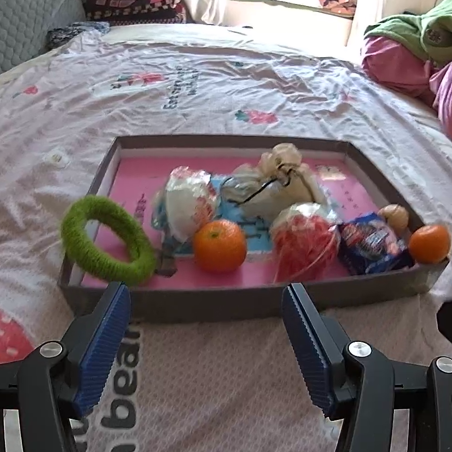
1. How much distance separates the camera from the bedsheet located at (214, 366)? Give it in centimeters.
I'd say 17.2 centimeters.
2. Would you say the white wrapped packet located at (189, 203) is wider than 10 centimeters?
No
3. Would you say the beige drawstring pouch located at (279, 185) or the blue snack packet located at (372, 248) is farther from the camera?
The beige drawstring pouch is further away.
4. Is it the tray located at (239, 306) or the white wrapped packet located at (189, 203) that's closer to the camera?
The tray is the nearer one.
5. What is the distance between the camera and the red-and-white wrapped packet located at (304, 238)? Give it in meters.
Approximately 0.197 meters.
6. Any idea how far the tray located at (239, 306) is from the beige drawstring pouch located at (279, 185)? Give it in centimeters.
They're about 11.3 centimeters apart.
